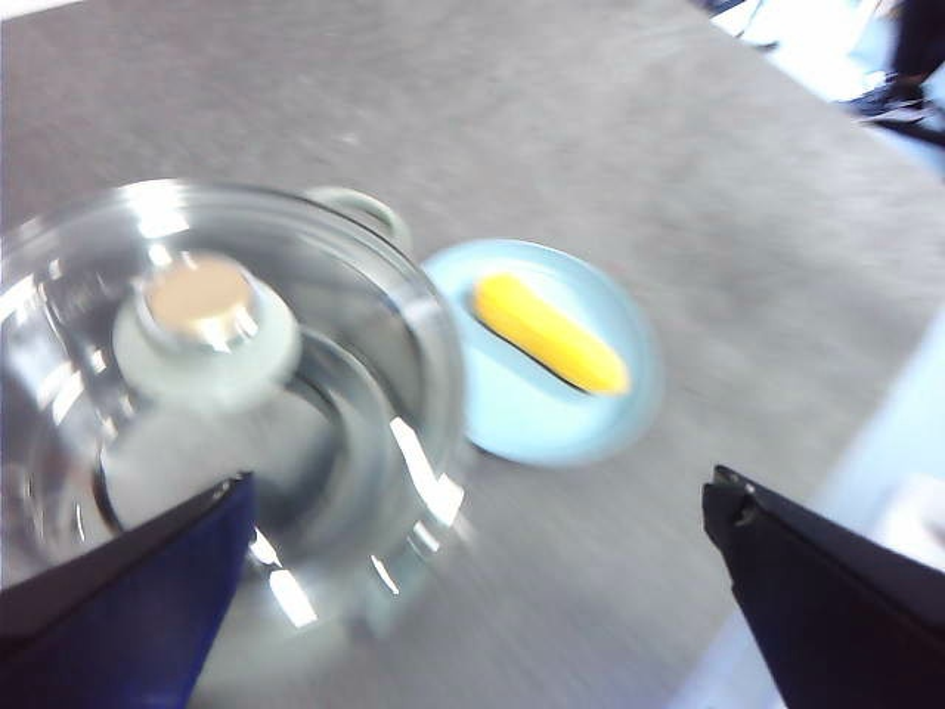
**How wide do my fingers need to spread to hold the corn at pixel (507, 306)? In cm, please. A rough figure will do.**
4

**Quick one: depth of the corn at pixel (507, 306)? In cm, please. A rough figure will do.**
50

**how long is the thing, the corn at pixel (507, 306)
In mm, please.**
139

